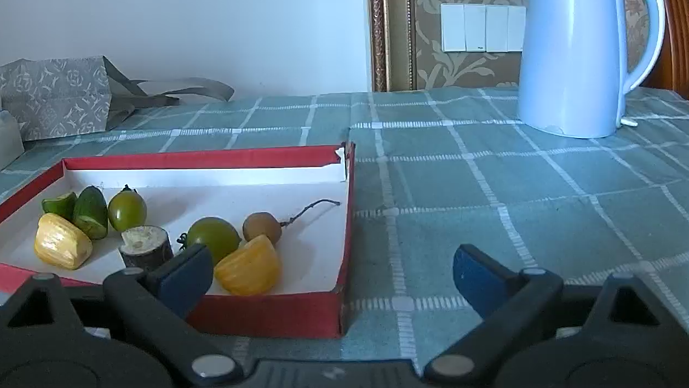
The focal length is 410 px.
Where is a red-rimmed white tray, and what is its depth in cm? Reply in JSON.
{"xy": [182, 188], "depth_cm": 37.4}
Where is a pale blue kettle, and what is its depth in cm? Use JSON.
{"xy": [574, 79], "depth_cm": 43.1}
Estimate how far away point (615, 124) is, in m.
0.441
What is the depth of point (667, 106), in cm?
53.8
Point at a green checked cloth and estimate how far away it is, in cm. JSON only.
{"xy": [678, 200], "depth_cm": 28.1}
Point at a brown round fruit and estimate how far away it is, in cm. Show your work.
Pixel: (261, 223)
Edges: (243, 225), (281, 229)
Size in pixels = sqrt((281 - 243)^2 + (229 - 225)^2) = 38 px
Actual size ≈ 2.7 cm
Distance = focal length * actual size / size in pixels = 410 * 2.7 / 38 = 29.1 cm
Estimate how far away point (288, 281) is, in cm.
24.6
